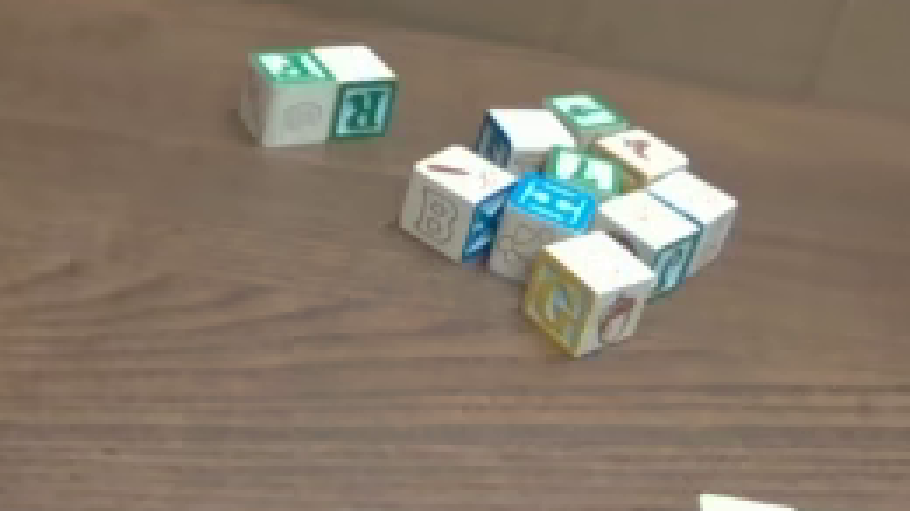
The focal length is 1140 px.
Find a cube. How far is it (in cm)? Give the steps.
Location: (589, 288)
Opposite edges: (546, 333), (628, 251)
Apparent size = √((628 - 546)² + (333 - 251)²) = 116 px
Actual size ≈ 4.1 cm
Distance from the camera = focal length × actual size / apparent size = 1140 × 4.1 / 116 = 40.3 cm
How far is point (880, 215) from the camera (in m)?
0.548
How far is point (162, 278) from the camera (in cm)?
39.2
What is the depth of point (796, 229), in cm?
51.9
